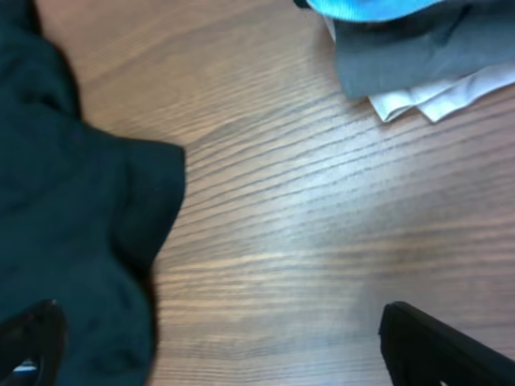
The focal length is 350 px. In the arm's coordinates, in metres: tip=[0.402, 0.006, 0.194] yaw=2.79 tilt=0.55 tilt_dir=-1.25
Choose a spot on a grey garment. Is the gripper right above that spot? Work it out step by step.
Grey garment: at (453, 39)
Spot straight below the gripper: (313, 233)
Gap right in the picture ≈ 0.083 m
Gap up in the picture ≈ 0.118 m
Picture right, in the arm's axes = (cos(yaw), sin(yaw)) = (cos(2.79), sin(2.79)) = (-0.939, 0.344)
Picture up, in the arm's axes = (-sin(yaw), cos(yaw)) = (-0.344, -0.939)
Move = gap right × picture right + gap up × picture up = 0.083 × (-0.939, 0.344) + 0.118 × (-0.344, -0.939) = (-0.119, -0.082) m
New position = tip + move = (0.402, 0.006) + (-0.119, -0.082) = (0.283, -0.076) m
Distance to move = √((-0.119)² + (-0.082)²) = 0.145 m
Lined up (within 0.02 m)? 0.145 ≥ 0.02, so no
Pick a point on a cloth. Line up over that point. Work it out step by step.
Cloth: at (30, 202)
Spot straight below the gripper: (313, 233)
Gap right in the picture ≈ -0.326 m
Gap up in the picture ≈ 0.020 m
Picture right, in the arm's axes = (cos(yaw), sin(yaw)) = (cos(2.79), sin(2.79)) = (-0.939, 0.344)
Picture up, in the arm's axes = (-sin(yaw), cos(yaw)) = (-0.344, -0.939)
Move = gap right × picture right + gap up × picture up = -0.326 × (-0.939, 0.344) + 0.020 × (-0.344, -0.939) = (0.299, -0.131) m
New position = tip + move = (0.402, 0.006) + (0.299, -0.131) = (0.701, -0.125) m
Distance to move = √(0.299² + (-0.131)²) = 0.326 m
Already lined up (within 0.02 m)? 0.326 ≥ 0.02, so no
